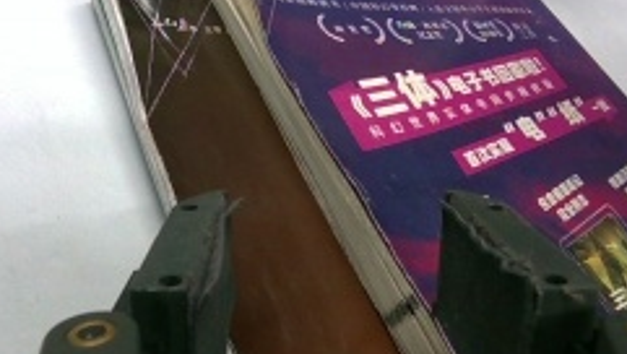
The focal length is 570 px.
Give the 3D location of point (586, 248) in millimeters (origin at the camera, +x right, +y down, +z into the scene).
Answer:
(88, 23, 184)

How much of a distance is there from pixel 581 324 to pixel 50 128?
0.132 m

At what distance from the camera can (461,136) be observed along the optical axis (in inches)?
7.52

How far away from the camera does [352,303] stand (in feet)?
0.490

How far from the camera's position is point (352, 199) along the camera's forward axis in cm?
15.4

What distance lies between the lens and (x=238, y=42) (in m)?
0.190

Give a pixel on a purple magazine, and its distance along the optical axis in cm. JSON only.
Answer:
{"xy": [519, 128], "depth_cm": 20.9}

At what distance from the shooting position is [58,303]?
122 mm

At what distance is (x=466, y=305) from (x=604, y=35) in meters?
0.311

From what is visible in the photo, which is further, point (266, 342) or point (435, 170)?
point (435, 170)

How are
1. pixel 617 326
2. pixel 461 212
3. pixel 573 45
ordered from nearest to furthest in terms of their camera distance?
1. pixel 617 326
2. pixel 461 212
3. pixel 573 45

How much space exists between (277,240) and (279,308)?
2.0 cm

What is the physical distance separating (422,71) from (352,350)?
0.107m

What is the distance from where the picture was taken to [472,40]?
0.768 ft

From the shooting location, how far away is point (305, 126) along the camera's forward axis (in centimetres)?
16.6

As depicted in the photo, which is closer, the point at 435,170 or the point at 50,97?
the point at 50,97

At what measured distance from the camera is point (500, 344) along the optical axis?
0.271ft

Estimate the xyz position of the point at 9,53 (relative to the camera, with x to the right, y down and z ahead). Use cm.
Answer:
(-8.6, -3.5, 15.7)
